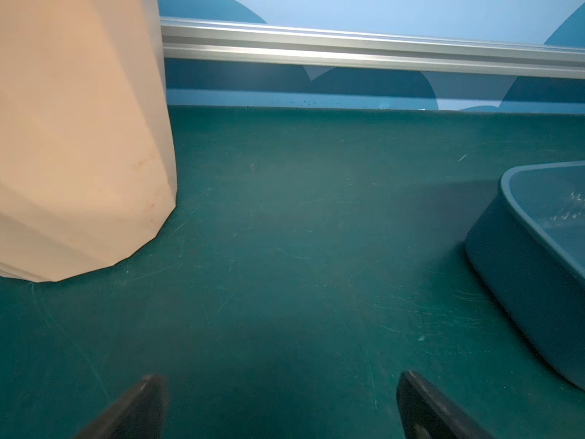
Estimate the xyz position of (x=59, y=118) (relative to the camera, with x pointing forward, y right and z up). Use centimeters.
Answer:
(10.2, -9.9, 4.0)

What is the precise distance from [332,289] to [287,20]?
31.3 centimetres

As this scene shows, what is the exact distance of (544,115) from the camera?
0.447m

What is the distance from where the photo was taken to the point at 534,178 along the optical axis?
0.716 feet

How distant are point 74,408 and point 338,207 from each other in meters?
0.229

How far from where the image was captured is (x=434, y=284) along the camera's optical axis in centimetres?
20.1

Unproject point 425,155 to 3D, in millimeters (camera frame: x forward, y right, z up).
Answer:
(323, 168, 75)

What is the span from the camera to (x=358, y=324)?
172 millimetres

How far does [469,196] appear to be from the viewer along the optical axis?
0.919ft

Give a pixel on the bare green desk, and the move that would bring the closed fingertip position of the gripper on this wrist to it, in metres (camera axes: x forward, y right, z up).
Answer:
(276,247), offset (0.113, -0.010, 0.032)

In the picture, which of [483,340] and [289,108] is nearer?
[483,340]

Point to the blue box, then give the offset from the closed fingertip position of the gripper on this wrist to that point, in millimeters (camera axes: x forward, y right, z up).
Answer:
[542, 296], offset (61, 156, 11)

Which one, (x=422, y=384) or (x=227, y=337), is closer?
(x=422, y=384)

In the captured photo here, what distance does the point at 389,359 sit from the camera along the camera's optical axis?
0.523 feet

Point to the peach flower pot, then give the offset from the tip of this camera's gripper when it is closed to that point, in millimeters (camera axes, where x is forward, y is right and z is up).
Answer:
(49,132), offset (8, -99, 89)

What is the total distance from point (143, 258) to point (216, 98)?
278 millimetres

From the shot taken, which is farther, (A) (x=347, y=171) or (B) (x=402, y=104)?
(B) (x=402, y=104)

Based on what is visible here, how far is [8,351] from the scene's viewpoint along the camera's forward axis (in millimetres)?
134

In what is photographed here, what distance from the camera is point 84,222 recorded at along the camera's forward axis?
13.6 cm

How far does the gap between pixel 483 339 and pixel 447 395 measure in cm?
5.3
